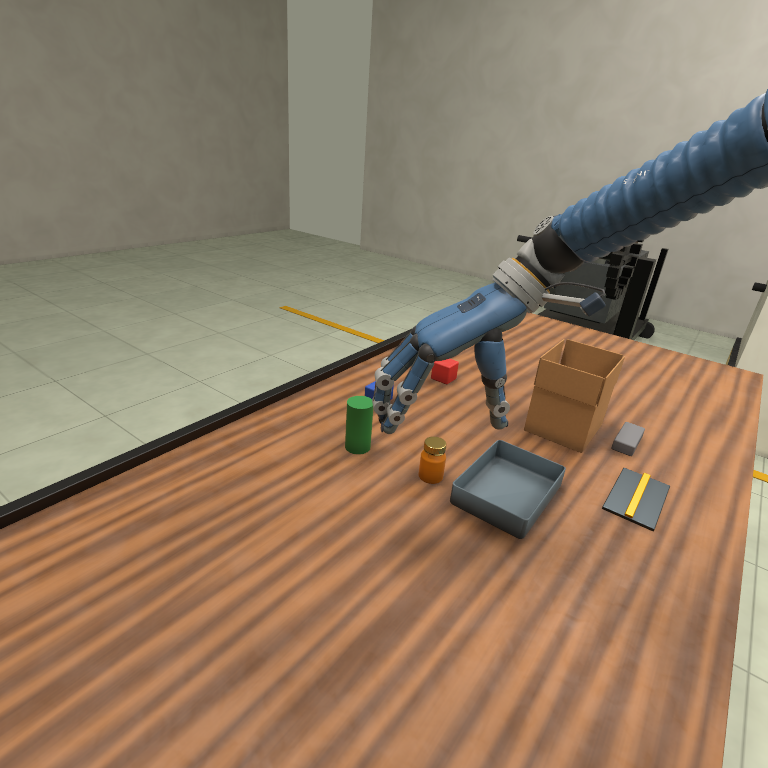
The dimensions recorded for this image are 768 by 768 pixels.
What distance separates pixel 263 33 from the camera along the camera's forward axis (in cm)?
658.5

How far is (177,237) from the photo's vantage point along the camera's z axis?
6.552 meters

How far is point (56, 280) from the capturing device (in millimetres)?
4778

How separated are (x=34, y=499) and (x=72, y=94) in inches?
233.01

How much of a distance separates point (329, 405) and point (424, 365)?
25.11 inches

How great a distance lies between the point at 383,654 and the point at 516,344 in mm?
1328

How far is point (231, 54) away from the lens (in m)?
6.328

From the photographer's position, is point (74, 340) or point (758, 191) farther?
point (758, 191)

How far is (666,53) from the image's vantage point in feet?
14.244

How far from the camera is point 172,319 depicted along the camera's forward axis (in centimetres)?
409.0

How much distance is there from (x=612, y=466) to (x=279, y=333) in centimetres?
321.3

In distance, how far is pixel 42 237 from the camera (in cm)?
531.3

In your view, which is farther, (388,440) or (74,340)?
(74,340)

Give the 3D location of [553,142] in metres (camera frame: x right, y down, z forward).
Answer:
(1.762, -2.511, 5.116)

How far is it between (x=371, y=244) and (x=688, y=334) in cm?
408.8

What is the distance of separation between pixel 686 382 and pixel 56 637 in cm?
176.2

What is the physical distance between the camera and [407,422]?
1.262 m

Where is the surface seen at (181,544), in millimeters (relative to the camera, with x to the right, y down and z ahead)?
(-348, 276, 847)

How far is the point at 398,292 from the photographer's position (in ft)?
17.321

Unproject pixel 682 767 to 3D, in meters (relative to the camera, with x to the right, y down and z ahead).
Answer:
(0.361, 0.463, 0.595)

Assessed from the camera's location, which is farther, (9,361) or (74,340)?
(74,340)

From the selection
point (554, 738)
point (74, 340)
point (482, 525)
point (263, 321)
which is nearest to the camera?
point (554, 738)

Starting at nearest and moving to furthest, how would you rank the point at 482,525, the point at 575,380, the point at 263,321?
1. the point at 482,525
2. the point at 575,380
3. the point at 263,321
